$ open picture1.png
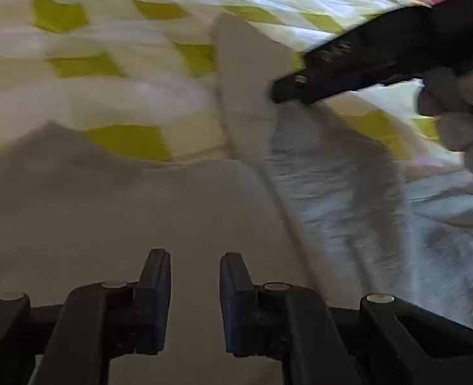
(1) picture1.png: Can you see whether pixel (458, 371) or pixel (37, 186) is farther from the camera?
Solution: Pixel (37, 186).
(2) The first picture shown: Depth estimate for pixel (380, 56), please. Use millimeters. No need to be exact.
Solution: 245 mm.
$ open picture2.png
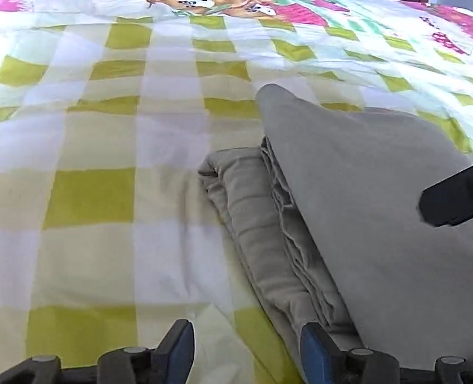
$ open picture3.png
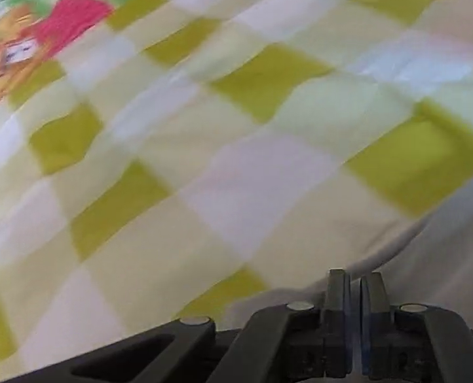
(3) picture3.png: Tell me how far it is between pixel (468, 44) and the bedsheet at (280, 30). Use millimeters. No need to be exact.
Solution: 120 mm.
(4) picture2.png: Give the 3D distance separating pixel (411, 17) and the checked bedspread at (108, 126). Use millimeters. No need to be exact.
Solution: 876 mm.
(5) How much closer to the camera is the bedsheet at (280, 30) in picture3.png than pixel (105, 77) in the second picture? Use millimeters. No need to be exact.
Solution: 101 mm.
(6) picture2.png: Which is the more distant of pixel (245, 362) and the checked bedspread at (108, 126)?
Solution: The checked bedspread at (108, 126).
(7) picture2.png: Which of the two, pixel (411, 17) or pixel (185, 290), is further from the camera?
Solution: Pixel (411, 17).
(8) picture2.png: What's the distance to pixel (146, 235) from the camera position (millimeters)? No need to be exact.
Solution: 231 mm.
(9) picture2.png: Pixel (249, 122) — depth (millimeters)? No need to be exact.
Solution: 332 mm.
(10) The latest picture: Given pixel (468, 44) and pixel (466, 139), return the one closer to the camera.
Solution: Pixel (466, 139).
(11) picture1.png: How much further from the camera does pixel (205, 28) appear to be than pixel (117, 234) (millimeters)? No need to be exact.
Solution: 207 mm.
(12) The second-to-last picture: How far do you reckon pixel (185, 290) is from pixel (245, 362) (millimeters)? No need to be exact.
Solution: 48 mm.
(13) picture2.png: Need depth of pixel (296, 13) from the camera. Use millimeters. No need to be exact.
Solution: 719 mm.
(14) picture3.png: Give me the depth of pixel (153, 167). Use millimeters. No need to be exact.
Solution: 253 mm.
